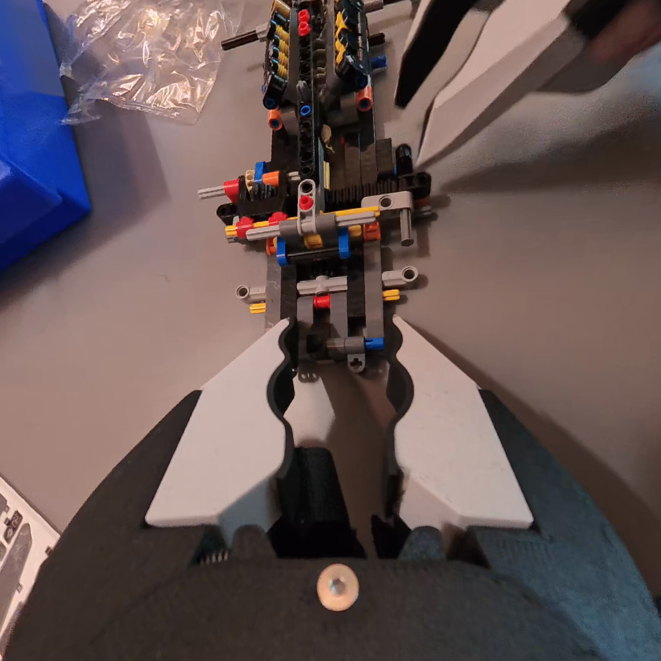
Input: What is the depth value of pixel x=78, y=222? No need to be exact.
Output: 9in.
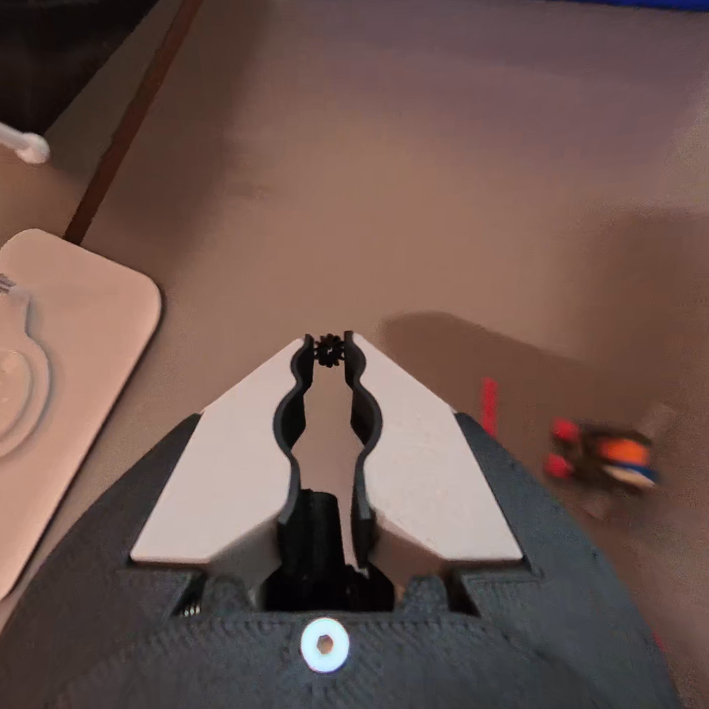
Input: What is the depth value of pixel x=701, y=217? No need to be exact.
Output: 8in.
